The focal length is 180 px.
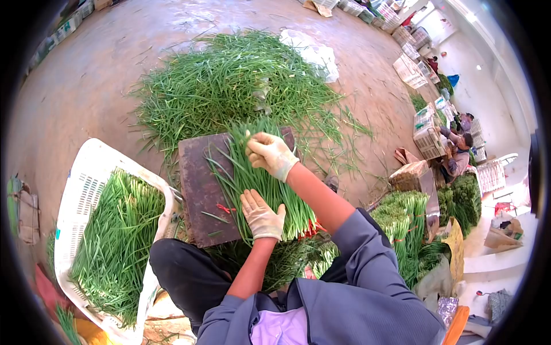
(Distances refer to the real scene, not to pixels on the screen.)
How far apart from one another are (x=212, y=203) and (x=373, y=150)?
1244 millimetres

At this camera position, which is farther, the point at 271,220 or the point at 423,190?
the point at 423,190

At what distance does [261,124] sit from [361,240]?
1.628 feet

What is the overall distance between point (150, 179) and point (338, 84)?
1.488 metres

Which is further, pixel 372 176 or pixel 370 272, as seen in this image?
pixel 372 176

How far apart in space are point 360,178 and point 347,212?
0.852m

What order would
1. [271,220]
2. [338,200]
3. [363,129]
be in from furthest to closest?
[363,129]
[271,220]
[338,200]

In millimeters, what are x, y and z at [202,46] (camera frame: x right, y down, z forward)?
(-526, -931, 962)

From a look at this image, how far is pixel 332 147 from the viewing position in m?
1.092

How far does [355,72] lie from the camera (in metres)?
1.487

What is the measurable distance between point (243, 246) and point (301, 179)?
0.473 meters

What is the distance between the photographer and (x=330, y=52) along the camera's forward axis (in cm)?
119.9

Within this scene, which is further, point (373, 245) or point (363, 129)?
point (363, 129)

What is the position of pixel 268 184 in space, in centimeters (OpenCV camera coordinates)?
(-1.7, 3.3, 55.0)

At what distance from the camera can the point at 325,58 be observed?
119.2 cm

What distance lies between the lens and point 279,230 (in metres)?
0.502

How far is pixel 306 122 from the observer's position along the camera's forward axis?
3.499 feet

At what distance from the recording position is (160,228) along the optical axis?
1.289ft

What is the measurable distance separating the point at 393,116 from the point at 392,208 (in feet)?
3.921

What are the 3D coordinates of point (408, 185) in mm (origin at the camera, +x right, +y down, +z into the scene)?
(993, 88, 1021)

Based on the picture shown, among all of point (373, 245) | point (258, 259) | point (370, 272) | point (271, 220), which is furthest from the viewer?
point (271, 220)

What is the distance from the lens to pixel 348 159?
110.5 cm

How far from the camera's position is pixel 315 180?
388 millimetres
